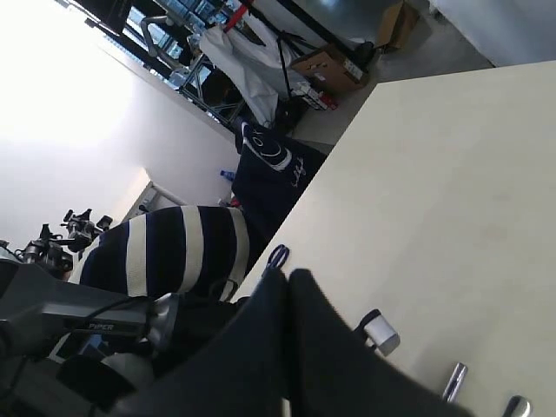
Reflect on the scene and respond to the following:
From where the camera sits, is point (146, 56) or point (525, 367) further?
point (146, 56)

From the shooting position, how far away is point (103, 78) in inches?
109.05

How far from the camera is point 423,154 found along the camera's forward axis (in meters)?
0.694

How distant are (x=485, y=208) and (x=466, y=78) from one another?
11.13 inches

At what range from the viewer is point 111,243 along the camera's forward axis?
1283 mm

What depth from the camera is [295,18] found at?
107.63 inches

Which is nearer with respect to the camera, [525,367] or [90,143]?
[525,367]

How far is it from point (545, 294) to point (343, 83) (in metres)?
2.336

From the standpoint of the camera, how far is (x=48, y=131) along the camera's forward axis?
2597 mm

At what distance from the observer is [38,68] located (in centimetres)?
258.2

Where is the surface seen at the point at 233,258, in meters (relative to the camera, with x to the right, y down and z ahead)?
(-0.135, 0.209, 1.319)

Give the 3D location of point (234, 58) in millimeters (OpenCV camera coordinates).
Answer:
(-302, -928, 3016)

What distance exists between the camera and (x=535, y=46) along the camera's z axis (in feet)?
3.045

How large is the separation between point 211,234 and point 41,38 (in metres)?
2.049

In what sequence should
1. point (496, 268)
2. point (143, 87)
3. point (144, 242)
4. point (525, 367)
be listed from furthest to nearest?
point (143, 87), point (144, 242), point (496, 268), point (525, 367)

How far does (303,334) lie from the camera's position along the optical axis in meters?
0.083

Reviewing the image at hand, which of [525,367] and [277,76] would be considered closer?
[525,367]

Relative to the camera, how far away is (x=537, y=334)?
410 mm

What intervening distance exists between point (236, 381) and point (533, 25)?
104.8cm

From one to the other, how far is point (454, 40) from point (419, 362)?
6.362 feet

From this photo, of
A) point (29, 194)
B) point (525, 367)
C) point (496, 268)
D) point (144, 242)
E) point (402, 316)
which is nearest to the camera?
point (525, 367)

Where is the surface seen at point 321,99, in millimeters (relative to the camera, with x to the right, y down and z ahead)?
(279, -581, 2726)

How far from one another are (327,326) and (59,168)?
286.6 cm
